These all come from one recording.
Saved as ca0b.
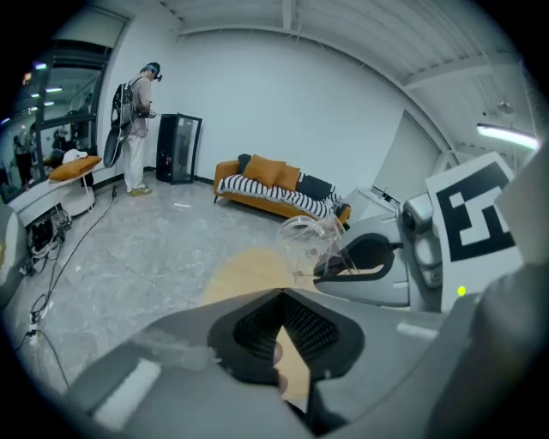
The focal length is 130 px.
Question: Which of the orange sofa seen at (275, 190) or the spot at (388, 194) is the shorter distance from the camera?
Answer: The orange sofa seen at (275, 190).

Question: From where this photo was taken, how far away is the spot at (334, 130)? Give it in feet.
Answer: 4.8 ft.

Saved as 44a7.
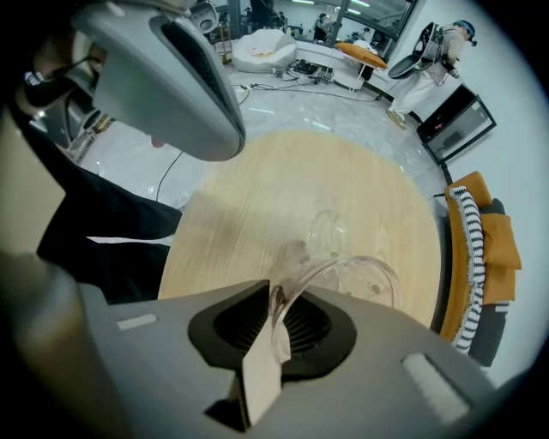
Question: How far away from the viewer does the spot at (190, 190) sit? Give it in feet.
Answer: 2.0 ft.

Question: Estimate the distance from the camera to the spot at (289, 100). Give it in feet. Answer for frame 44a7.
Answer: 3.0 ft.

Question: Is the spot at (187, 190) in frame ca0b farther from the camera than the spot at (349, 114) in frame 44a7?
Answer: Yes.

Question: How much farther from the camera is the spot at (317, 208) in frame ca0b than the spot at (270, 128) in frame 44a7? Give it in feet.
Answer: 2.3 ft.

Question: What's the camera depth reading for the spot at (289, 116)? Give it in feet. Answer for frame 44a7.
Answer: 2.7 ft.

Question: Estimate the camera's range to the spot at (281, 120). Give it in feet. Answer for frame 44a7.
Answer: 2.7 ft.

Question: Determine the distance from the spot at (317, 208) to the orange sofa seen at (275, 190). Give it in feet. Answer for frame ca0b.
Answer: 1.8 ft.

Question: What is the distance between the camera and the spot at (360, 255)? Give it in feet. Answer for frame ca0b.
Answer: 0.4 ft.

